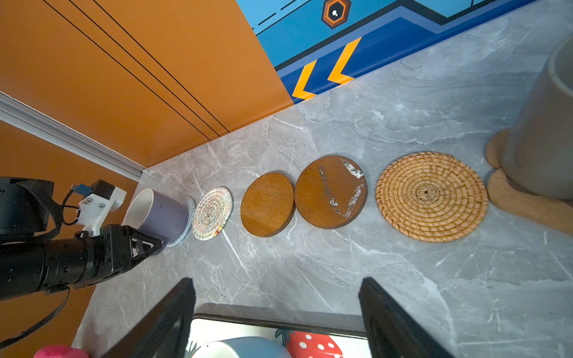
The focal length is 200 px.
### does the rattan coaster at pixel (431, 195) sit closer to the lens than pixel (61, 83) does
yes

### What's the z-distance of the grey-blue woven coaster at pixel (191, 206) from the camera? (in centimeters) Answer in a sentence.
Seen from the camera, the grey-blue woven coaster at pixel (191, 206) lies at a depth of 45.6 cm.

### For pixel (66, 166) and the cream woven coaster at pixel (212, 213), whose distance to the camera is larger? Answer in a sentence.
Of pixel (66, 166) and the cream woven coaster at pixel (212, 213), the more remote from the camera is pixel (66, 166).

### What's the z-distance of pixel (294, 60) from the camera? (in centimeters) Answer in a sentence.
The range from the camera to pixel (294, 60) is 39.4 cm.

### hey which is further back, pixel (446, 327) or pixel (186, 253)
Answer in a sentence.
Comparing pixel (186, 253) and pixel (446, 327), the more distant object is pixel (186, 253).

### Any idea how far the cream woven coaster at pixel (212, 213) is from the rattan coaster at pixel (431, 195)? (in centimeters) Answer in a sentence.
The rattan coaster at pixel (431, 195) lies at a distance from the cream woven coaster at pixel (212, 213) of about 36.5 cm.

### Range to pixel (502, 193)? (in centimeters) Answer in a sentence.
Pixel (502, 193) appears at a camera distance of 20.7 cm.

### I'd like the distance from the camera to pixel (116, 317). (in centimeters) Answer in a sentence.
The distance from the camera to pixel (116, 317) comes out to 42.8 cm.

